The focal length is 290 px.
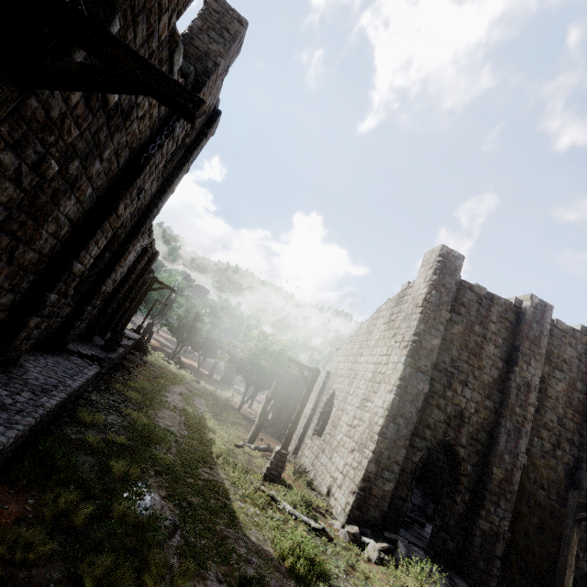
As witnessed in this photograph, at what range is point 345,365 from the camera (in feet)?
62.8

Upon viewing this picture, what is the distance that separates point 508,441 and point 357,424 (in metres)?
6.17

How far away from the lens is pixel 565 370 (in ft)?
45.6

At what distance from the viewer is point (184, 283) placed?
187 feet

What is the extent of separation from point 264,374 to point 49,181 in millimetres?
22645

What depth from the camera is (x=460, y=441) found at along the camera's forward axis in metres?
12.3

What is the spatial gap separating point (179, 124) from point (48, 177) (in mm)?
5599

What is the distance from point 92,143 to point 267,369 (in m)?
23.0

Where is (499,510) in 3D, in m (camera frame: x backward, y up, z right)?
(-11.54, -8.53, 8.10)

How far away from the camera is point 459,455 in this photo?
12.1 m

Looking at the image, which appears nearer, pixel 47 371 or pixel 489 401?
pixel 47 371

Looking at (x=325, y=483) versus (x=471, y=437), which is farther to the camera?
(x=325, y=483)

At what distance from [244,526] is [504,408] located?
11646 mm

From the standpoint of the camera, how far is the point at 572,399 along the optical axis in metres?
13.6

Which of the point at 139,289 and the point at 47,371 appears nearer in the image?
the point at 47,371

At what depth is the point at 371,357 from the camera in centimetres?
1612

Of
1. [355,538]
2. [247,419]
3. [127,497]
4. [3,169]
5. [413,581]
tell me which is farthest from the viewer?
[247,419]

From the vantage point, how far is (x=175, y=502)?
22.4ft

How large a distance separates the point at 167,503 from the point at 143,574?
248 cm

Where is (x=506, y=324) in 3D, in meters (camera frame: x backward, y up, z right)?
(-13.85, -1.45, 10.06)

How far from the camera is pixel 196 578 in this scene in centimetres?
486

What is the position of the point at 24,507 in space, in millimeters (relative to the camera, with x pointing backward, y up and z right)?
(-4719, -3443, -4328)

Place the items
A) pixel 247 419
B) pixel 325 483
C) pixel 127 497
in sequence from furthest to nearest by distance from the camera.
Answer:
1. pixel 247 419
2. pixel 325 483
3. pixel 127 497
